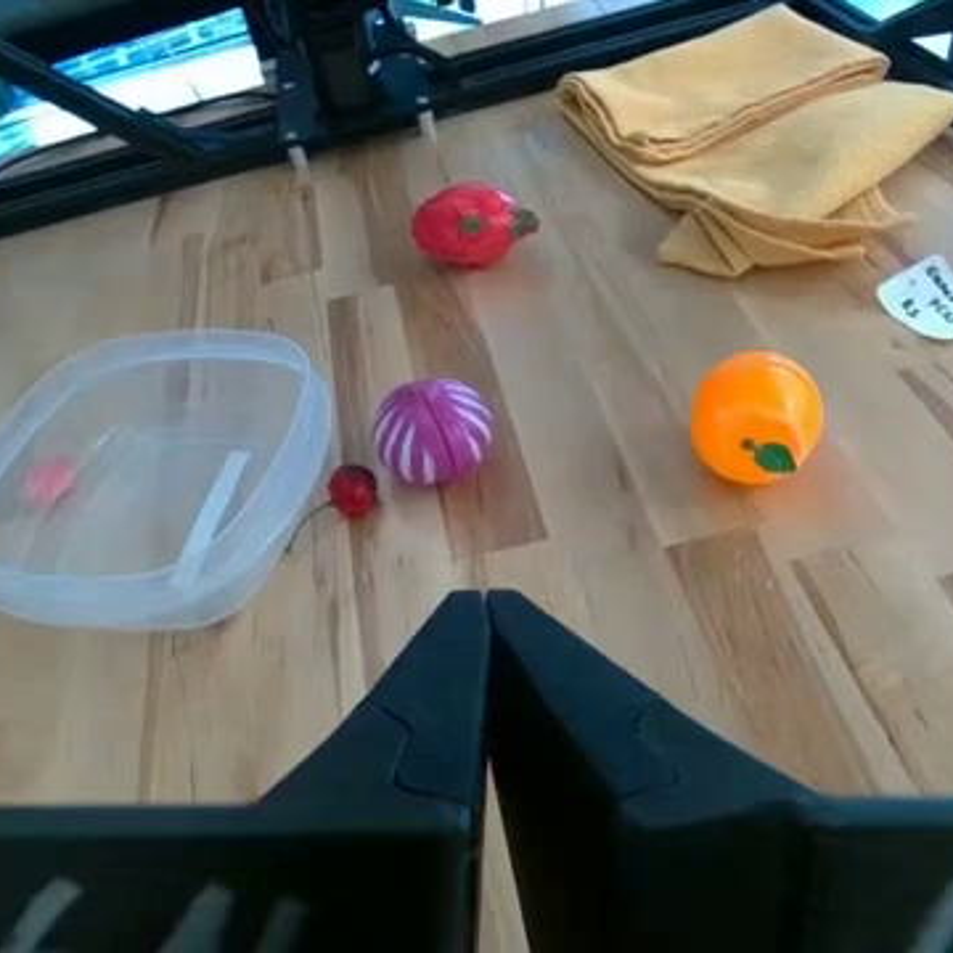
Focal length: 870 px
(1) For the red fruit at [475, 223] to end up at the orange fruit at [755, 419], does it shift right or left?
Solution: right
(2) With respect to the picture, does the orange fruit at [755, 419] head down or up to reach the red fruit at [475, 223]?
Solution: up
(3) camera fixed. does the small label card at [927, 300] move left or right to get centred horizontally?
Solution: left
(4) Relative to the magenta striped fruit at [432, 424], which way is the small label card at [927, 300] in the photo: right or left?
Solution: right
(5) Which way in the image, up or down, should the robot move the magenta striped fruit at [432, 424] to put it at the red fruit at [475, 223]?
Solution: up
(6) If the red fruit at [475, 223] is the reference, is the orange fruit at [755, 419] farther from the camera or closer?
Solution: closer
